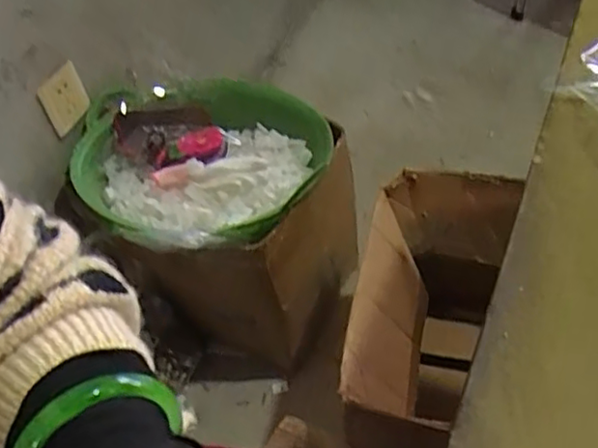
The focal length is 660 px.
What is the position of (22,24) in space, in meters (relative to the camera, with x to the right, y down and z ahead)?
(-0.398, -0.288, 0.981)

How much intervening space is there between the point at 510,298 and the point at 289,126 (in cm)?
81.5

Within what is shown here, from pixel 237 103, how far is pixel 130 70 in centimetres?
18.7

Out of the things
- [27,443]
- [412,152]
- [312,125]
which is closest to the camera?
[27,443]

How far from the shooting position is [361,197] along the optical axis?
1.670m

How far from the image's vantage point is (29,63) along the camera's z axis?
0.998 m

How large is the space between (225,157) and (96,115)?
0.746ft

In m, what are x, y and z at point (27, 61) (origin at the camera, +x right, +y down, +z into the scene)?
(-0.397, -0.239, 0.996)

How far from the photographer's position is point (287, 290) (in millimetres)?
993

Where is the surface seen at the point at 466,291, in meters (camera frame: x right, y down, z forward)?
(0.282, 0.113, 1.108)

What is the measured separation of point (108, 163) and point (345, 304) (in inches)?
19.46

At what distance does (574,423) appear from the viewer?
292mm

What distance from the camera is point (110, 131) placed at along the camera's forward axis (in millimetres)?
1102

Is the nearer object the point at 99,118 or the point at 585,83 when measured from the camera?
the point at 585,83

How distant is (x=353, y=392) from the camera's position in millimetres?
747

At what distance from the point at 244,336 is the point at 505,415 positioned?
32.83 inches

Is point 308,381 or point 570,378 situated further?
point 308,381

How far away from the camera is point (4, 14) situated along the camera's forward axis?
964mm

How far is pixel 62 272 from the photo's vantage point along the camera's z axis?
331 millimetres

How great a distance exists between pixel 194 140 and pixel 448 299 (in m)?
0.511

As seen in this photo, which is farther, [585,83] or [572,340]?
[585,83]

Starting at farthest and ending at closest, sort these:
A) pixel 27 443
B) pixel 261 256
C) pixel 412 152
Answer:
pixel 412 152 → pixel 261 256 → pixel 27 443

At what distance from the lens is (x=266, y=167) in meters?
1.031
